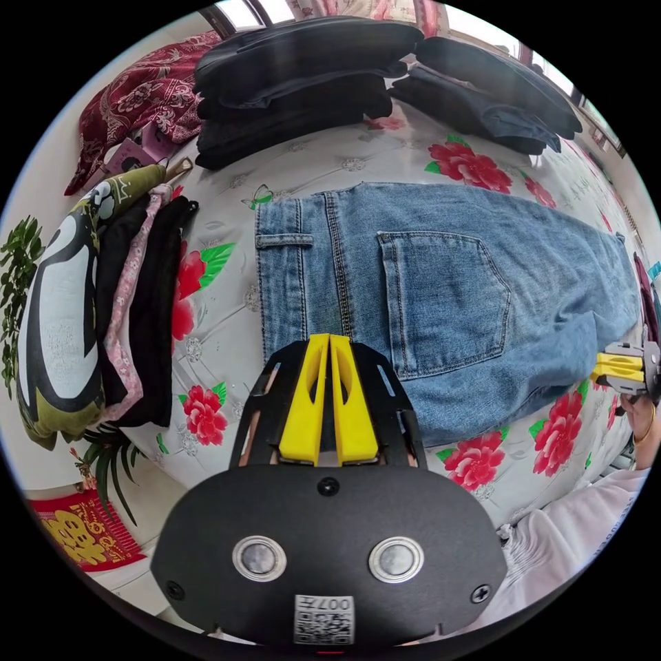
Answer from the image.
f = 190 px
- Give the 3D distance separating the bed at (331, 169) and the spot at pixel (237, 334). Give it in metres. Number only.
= 0.274
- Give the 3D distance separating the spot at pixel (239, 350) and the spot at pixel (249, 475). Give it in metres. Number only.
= 0.190
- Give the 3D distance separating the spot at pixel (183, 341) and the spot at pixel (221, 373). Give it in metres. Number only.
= 0.088
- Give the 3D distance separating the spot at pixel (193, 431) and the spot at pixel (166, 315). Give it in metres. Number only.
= 0.175
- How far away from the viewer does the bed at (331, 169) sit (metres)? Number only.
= 0.227
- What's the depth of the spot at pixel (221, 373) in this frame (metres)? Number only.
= 0.216
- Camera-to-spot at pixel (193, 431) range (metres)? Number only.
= 0.213
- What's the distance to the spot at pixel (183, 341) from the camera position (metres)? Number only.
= 0.231
